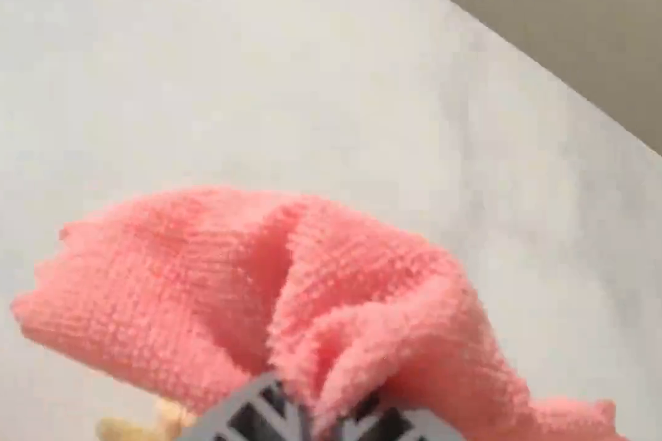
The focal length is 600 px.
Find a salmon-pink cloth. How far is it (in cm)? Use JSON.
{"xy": [189, 293], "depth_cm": 12.0}
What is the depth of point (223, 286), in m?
0.118
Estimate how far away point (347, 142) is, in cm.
37.2
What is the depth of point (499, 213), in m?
0.381
